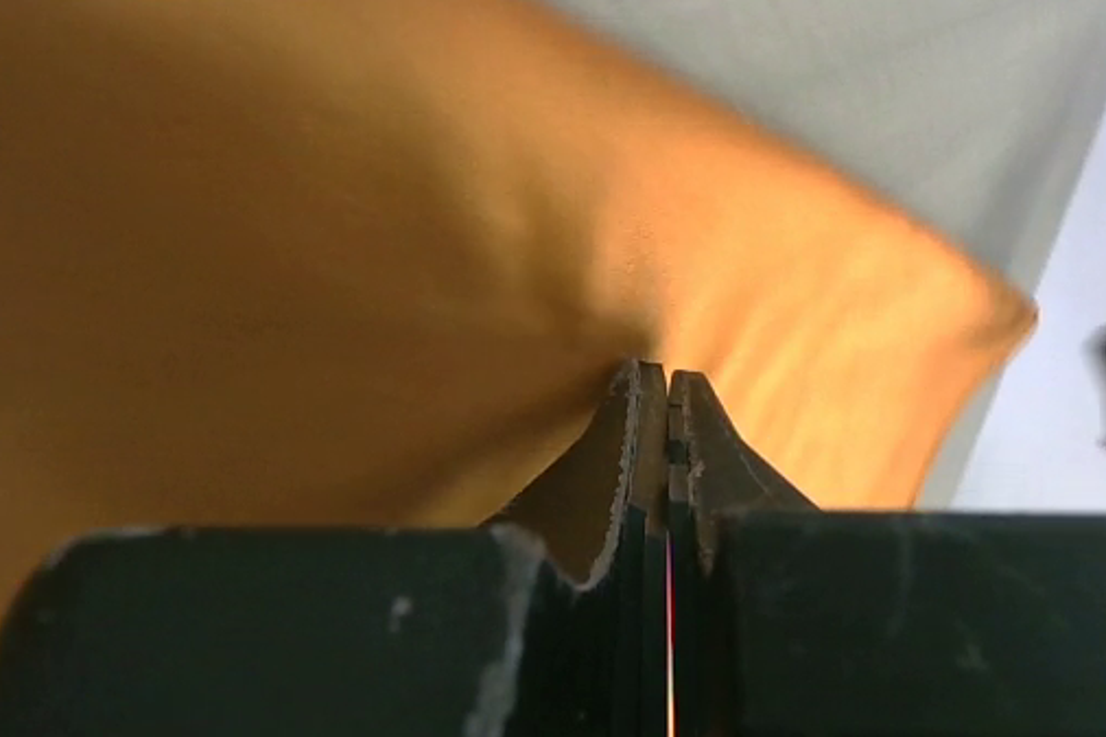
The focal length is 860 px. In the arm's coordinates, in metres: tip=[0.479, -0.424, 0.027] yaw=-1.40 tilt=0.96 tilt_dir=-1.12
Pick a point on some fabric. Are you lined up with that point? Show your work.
Fabric: pixel (337, 219)
Spot straight below the gripper: (648, 367)
Gap right in the picture ≈ -0.049 m
Gap up in the picture ≈ 0.058 m
Picture right, in the arm's axes = (cos(yaw), sin(yaw)) = (cos(-1.40), sin(-1.40)) = (0.170, -0.985)
Picture up, in the arm's axes = (-sin(yaw), cos(yaw)) = (0.985, 0.170)
Move = gap right · picture right + gap up · picture up = -0.049 · (0.170, -0.985) + 0.058 · (0.985, 0.170) = (0.049, 0.058) m
New position = tip + move = (0.479, -0.424) + (0.049, 0.058) = (0.528, -0.366) m
Length of the move = √(0.049² + 0.058²) = 0.076 m
Lined up (within 0.02 m)? 0.076 ≥ 0.02, so no
